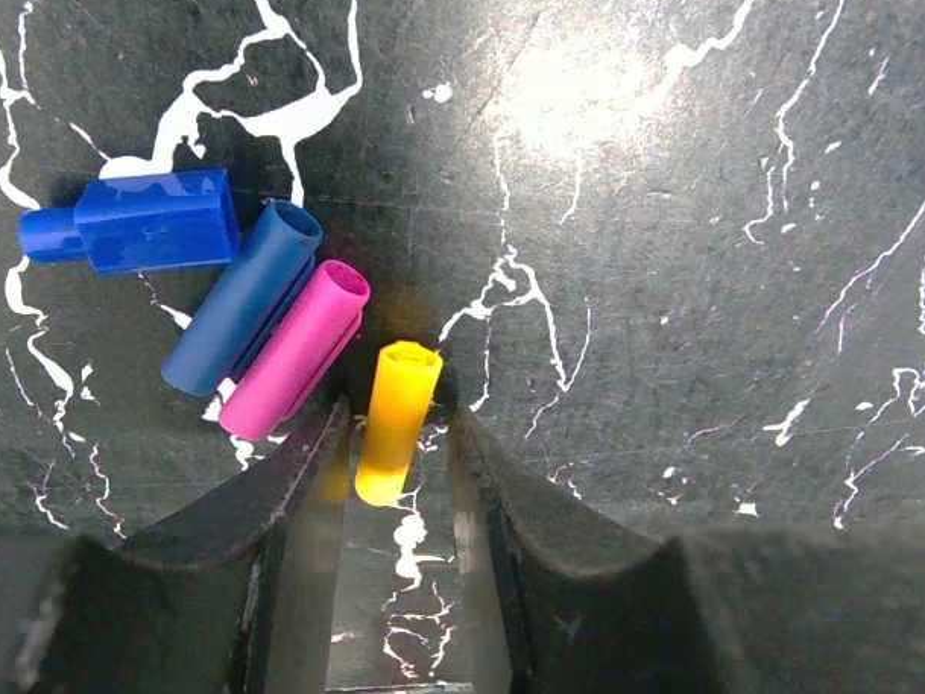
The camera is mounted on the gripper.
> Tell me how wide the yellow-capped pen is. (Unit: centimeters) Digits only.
1.1
